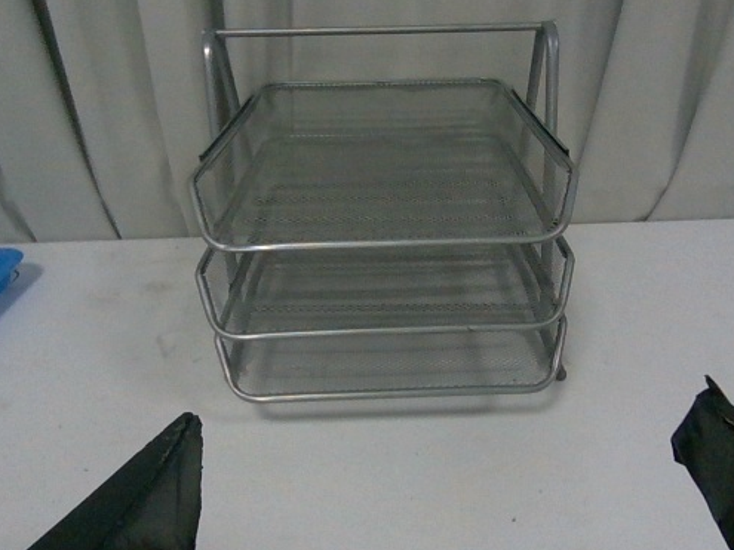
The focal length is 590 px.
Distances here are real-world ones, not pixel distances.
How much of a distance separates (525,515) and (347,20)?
49.8 centimetres

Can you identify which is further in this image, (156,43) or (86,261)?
(86,261)

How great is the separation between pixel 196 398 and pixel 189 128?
0.302 meters

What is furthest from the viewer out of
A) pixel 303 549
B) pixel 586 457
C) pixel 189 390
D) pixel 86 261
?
pixel 86 261

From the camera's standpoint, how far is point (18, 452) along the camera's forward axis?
1.481 feet

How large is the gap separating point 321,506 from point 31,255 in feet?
1.757

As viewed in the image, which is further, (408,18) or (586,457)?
(408,18)

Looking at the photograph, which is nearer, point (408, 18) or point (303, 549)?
point (303, 549)

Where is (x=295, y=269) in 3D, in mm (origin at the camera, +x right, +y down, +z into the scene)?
(-82, -7, 681)

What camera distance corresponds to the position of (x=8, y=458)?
1.468 feet

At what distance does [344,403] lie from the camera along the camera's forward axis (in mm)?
490

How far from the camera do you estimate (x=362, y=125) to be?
26.75 inches

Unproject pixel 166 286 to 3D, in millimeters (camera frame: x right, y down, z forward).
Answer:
(-221, 13, 653)

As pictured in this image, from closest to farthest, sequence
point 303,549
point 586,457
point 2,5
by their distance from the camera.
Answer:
point 303,549 < point 586,457 < point 2,5

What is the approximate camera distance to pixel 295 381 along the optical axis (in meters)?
0.515

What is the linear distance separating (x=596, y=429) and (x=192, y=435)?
42.8 cm

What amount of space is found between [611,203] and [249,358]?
1.600ft

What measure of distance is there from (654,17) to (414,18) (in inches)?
9.87

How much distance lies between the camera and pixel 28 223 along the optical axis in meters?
0.732

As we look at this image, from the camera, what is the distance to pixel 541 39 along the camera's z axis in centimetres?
52.7

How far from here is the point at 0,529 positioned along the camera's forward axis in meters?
0.392

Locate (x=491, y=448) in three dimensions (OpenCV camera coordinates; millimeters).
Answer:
(94, 131, 443)

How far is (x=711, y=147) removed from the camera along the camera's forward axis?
682 millimetres
